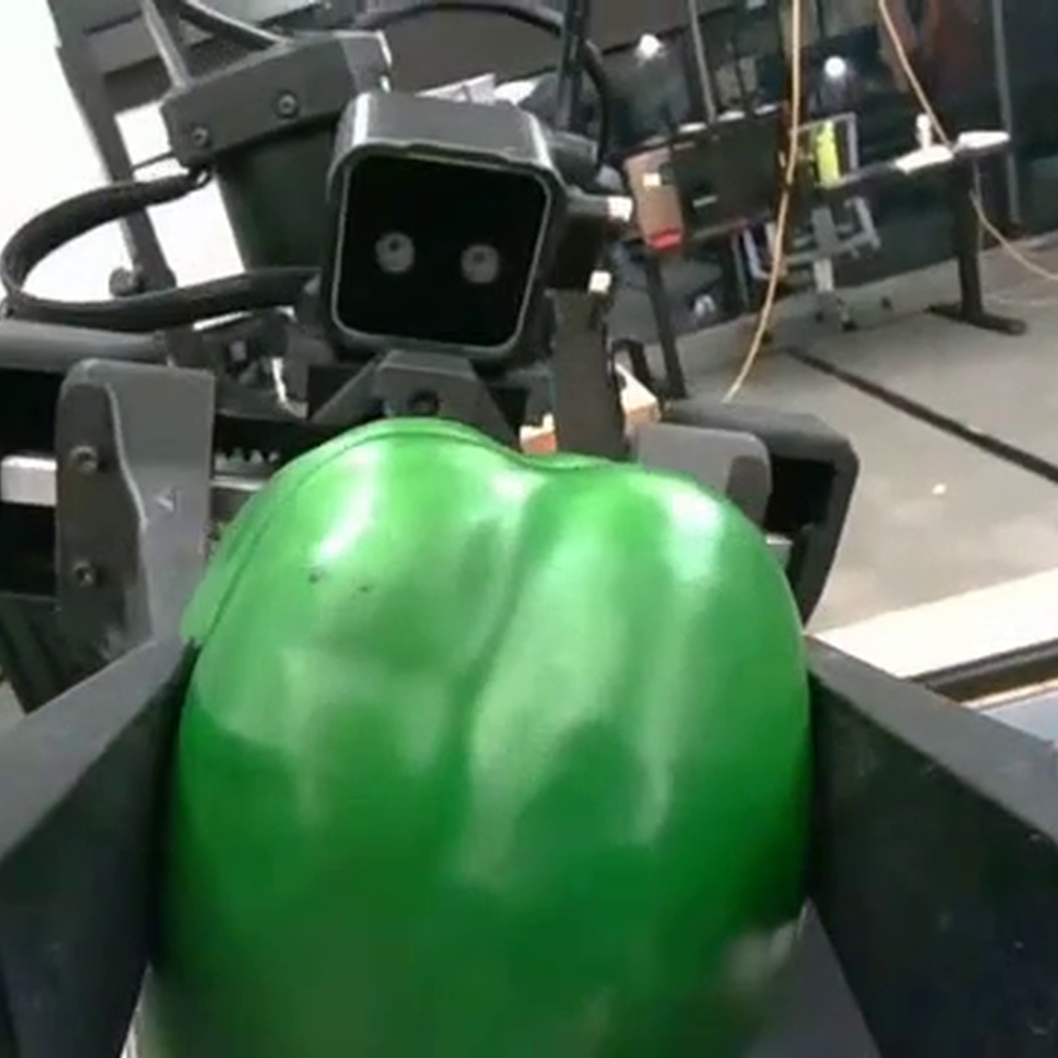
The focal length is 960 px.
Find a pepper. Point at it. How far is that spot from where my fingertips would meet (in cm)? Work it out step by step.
Where the fingertips would meet: at (503, 691), depth ~ 10.9 cm
Pepper: at (495, 753), depth ~ 7.8 cm
Forward = object depth - fingertip depth = 7.8 - 10.9 = -3.1 cm
Right of the fingertips ~ -0.4 cm
Down from the fingertips ~ 0.0 cm
Distance = sqrt(forward**2 + right**2 + down**2) = sqrt((-3.1)**2 + (-0.4)**2 + 0.0**2) = 3.1 cm
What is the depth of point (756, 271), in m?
4.530
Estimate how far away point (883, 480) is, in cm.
320.1
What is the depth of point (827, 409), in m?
3.962
